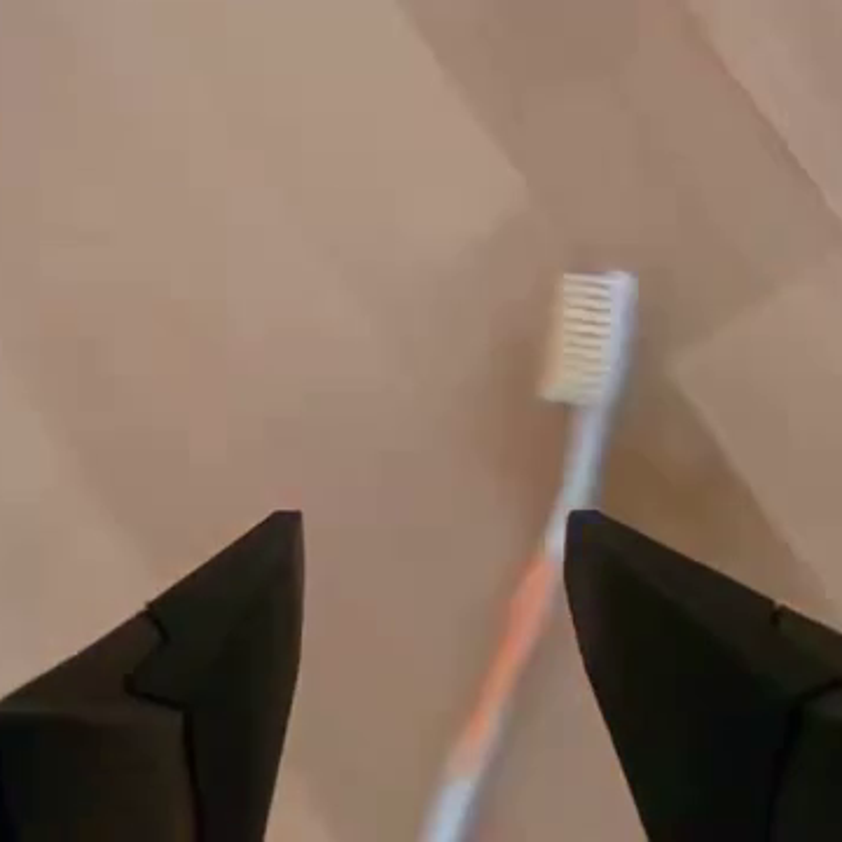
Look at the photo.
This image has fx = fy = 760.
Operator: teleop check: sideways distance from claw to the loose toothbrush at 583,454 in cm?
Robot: In the left-right direction, the loose toothbrush at 583,454 is displaced from the claw by 3.8 cm to the right.
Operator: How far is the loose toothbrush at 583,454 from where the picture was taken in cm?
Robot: The loose toothbrush at 583,454 lies at roughly 17.5 cm from the camera.
